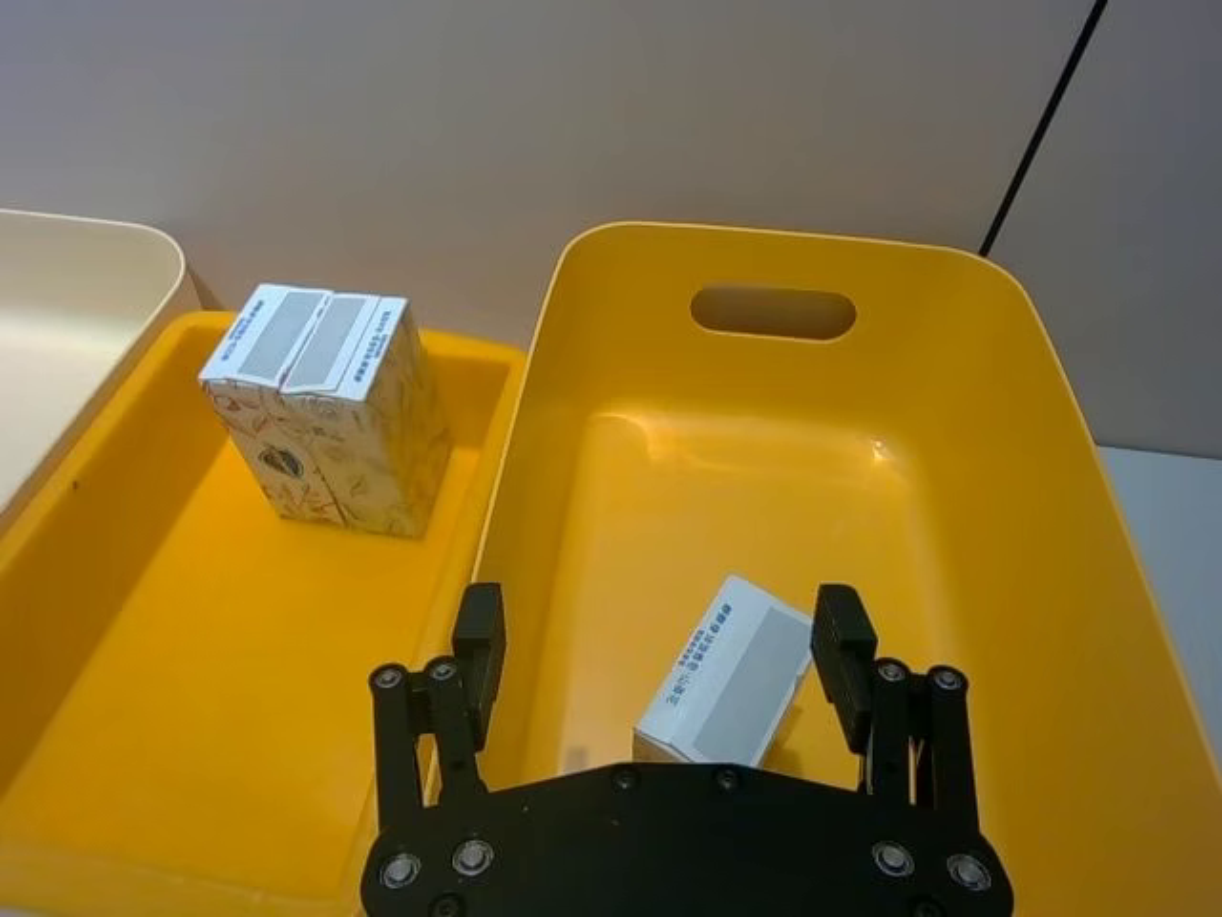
1. I'd like to know the width of the white box near (x=358, y=392). [millimetres] Tell me briefly.
About 70 millimeters, judging by the image.
2. real length of the white box near (x=358, y=392)? [millimetres] Answer in a sentence.
I'd put the white box near (x=358, y=392) at 111 millimeters.
3. Quick one: depth of the small yellow bin near (x=795, y=411)? [millimetres] Tell me briefly.
Roughly 411 millimeters.
4. From where this photo was taken, how far away is the white box near (x=358, y=392)? [millimetres] Tell me briefly.
Looks like 287 millimeters.
5. So how far is the white box near (x=358, y=392) from the small yellow bin near (x=795, y=411)? [millimetres] Tell me briefly.
Looks like 233 millimeters.
